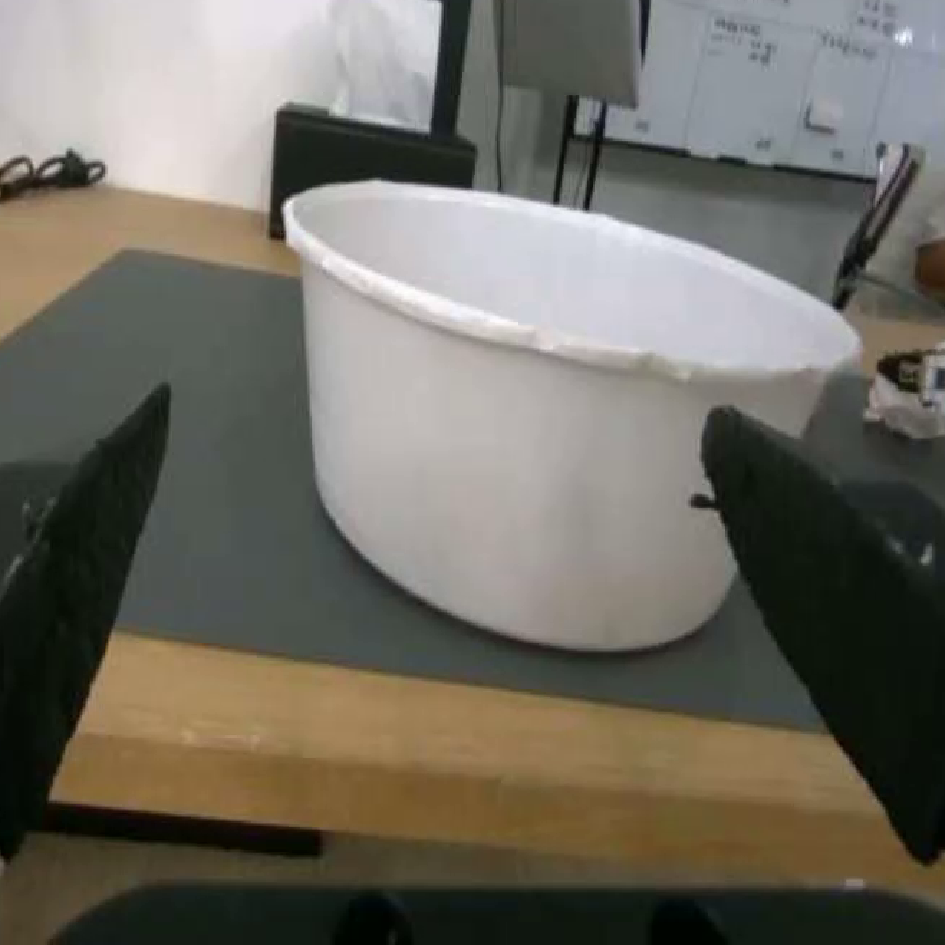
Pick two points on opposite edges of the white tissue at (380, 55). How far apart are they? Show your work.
True size ≈ 10.1 cm
Edges: (337, 51), (436, 62)
Size in pixels = sqrt((436 - 337)^2 + (62 - 51)^2) = 100 px
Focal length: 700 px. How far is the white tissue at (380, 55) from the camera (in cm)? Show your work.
Distance from the camera = focal length * true size / size in pixels = 700 * 10.1 / 100 = 70.7 cm
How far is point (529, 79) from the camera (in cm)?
195.3
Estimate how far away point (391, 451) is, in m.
0.238
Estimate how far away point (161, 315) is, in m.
0.479
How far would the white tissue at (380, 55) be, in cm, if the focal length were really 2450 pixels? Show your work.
Distance from the camera = focal length * true size / size in pixels = 2450 * 10.1 / 100 = 247.4 cm
